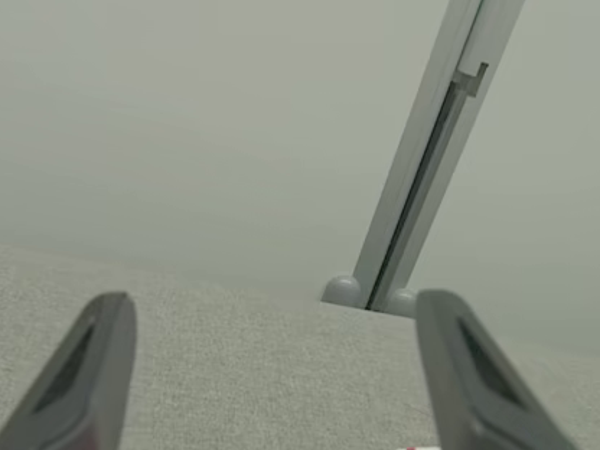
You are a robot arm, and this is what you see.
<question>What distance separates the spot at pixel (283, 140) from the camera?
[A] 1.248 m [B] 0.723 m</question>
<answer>B</answer>
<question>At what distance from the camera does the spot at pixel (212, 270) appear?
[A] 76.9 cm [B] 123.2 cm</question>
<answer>A</answer>
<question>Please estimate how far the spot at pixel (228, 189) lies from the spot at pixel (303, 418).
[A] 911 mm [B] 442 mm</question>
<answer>B</answer>
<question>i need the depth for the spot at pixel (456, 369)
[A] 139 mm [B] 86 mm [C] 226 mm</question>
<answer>B</answer>
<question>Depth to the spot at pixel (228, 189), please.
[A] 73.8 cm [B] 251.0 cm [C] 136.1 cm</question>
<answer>A</answer>
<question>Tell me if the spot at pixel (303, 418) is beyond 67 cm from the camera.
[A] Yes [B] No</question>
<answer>B</answer>
